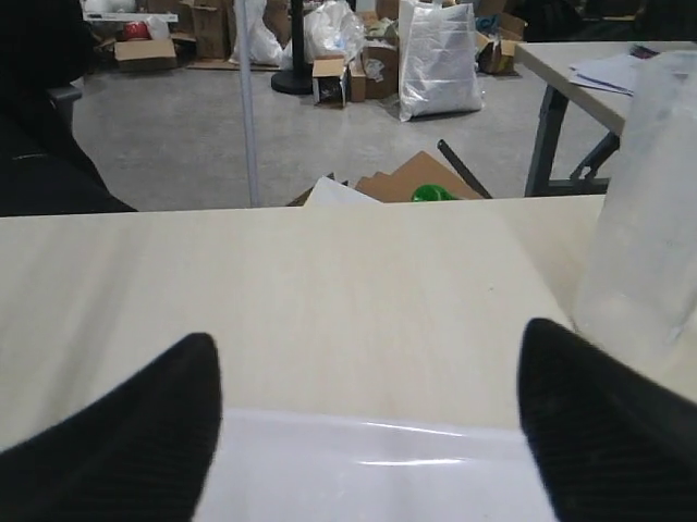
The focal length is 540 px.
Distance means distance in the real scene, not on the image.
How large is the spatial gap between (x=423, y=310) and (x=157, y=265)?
0.204 meters

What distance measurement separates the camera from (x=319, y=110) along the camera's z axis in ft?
9.413

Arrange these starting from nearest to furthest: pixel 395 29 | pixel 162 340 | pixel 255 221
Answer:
pixel 162 340 → pixel 255 221 → pixel 395 29

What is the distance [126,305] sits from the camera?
0.377 m

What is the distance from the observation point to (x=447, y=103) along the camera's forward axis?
2.801 meters

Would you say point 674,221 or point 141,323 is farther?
point 141,323

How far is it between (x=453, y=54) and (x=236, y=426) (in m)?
2.644

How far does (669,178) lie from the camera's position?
10.61 inches

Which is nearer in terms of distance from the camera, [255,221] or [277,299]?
[277,299]

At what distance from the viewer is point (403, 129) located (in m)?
2.702

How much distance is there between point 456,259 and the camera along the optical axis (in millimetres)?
430

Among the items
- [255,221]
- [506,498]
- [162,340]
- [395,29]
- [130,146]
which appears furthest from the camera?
[395,29]

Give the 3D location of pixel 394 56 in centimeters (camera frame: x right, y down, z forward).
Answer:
(25.3, -98.5, 288.6)

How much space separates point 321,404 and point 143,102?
282.6 centimetres

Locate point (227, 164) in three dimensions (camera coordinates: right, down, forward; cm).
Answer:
(-50.8, -31.6, 226.4)

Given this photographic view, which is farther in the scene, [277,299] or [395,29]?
[395,29]

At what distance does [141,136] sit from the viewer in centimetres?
247.2

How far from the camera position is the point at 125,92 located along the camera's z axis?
2.902 meters

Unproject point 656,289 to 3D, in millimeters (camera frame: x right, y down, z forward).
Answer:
(175, 29, 308)

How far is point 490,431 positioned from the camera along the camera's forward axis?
0.954 ft

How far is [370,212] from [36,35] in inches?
30.71

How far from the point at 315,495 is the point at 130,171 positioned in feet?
7.067

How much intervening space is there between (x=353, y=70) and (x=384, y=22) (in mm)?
534
